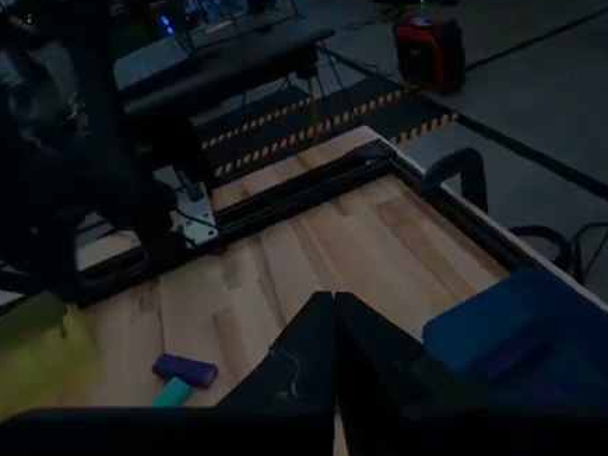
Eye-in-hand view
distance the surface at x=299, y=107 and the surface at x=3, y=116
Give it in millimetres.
Straight line: 3077 mm.

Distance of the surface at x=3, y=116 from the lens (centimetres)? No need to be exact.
It's 37 cm away.

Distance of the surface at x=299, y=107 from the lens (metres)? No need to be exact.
Maybe 3.33 m.

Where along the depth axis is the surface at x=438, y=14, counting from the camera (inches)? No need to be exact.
Maybe 165 in.

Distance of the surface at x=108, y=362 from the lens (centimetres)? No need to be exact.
It's about 55 cm away.

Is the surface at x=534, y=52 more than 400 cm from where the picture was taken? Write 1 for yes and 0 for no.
0

